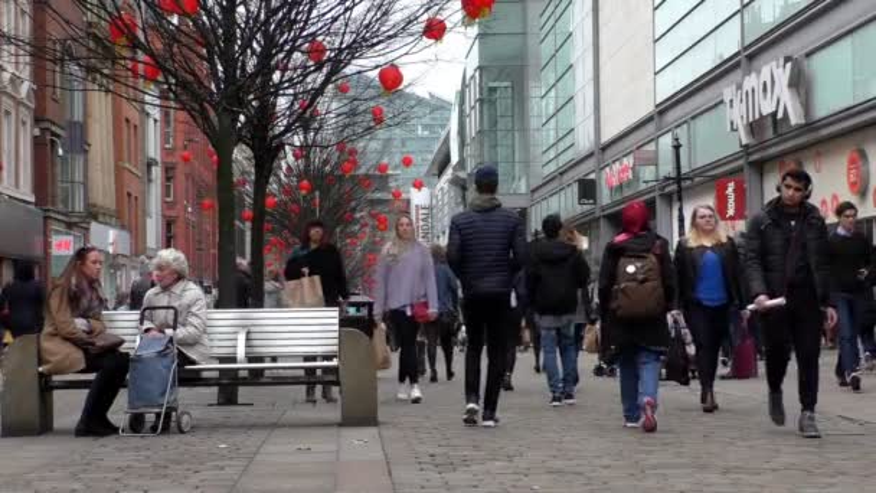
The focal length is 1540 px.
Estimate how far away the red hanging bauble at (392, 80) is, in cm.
1654.7
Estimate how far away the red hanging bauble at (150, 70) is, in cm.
1606.2
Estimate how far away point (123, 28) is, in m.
15.590
